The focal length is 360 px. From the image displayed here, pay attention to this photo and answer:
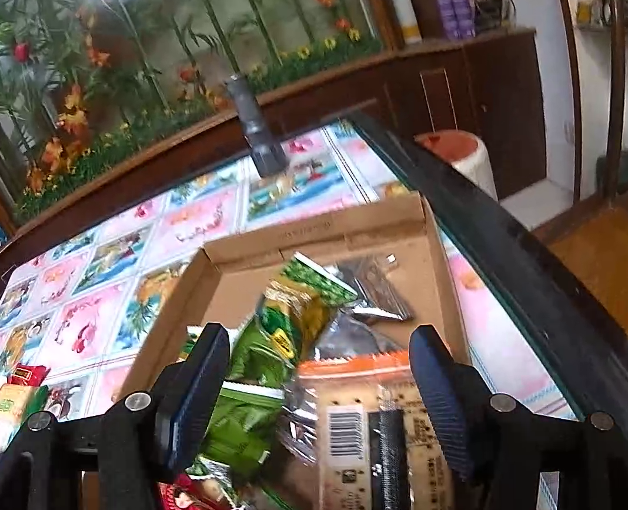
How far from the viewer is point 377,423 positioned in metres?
0.14

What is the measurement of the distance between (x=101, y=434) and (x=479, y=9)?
1576 mm

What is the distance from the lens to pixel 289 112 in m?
1.24

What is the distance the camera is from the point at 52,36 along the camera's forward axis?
2.994ft

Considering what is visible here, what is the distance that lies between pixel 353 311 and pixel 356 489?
10.6 centimetres

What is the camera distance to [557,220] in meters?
0.61

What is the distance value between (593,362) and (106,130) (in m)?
1.51

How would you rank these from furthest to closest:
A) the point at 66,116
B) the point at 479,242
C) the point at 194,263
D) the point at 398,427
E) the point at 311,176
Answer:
the point at 66,116, the point at 311,176, the point at 194,263, the point at 479,242, the point at 398,427

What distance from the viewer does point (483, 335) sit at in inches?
7.85

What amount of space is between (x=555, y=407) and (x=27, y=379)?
46.6 cm

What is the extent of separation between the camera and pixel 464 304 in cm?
22.4

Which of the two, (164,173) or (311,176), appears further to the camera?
(164,173)

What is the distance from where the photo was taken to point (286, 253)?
320mm

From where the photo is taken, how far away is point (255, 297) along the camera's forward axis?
30.0cm

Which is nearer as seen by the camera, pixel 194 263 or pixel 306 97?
pixel 194 263

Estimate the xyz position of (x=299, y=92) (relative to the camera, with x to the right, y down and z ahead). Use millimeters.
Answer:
(-55, -583, 1211)

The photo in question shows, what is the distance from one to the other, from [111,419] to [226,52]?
1.39 m

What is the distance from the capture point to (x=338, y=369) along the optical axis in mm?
162

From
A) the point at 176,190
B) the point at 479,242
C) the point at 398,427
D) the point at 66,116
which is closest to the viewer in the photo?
the point at 398,427

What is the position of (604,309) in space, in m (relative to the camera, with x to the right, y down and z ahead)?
(0.187, 0.038, 0.177)

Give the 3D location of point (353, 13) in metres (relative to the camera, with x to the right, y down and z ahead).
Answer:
(0.151, -0.920, 1.158)

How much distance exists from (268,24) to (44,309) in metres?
1.22

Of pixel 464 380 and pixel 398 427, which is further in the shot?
pixel 398 427
